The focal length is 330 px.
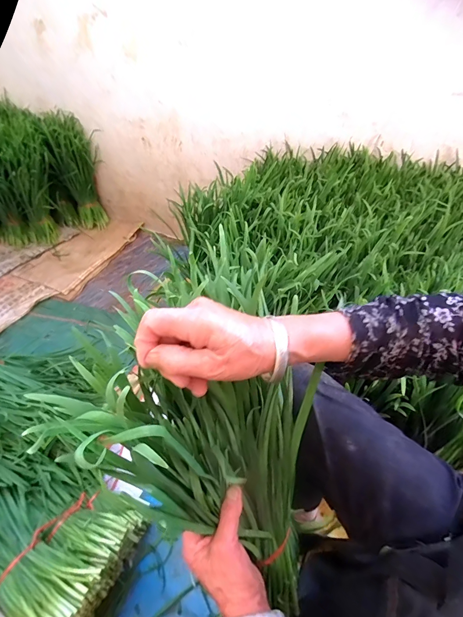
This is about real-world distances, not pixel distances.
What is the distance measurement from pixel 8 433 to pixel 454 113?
128.2 centimetres

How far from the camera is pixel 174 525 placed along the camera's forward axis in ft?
1.015

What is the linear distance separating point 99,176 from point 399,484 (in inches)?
66.47

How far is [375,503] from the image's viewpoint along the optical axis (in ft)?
1.367

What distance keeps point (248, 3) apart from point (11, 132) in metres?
0.943

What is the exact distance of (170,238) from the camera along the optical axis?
1610 mm

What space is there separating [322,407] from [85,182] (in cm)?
151.9

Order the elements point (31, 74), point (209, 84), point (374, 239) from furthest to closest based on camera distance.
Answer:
point (31, 74)
point (209, 84)
point (374, 239)

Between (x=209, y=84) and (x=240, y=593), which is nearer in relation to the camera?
(x=240, y=593)

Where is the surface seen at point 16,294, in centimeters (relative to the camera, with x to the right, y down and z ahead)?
(-86.9, -5.6, 135.2)

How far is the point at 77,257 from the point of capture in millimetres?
1534

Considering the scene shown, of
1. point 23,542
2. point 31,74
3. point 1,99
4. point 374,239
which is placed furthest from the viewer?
point 1,99

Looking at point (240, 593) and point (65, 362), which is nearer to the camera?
point (240, 593)

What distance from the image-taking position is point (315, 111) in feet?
3.252

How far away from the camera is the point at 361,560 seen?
1.407ft

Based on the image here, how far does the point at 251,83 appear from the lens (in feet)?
3.424

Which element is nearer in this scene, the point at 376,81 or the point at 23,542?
the point at 23,542

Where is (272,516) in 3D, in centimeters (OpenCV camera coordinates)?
(5.0, 25.1, 40.3)

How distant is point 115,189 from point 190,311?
1.579 meters

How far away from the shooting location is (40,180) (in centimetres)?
140.9

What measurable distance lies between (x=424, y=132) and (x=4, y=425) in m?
1.240

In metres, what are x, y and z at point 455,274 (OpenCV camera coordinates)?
(0.412, -0.063, 0.614)

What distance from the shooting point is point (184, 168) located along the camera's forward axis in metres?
1.340
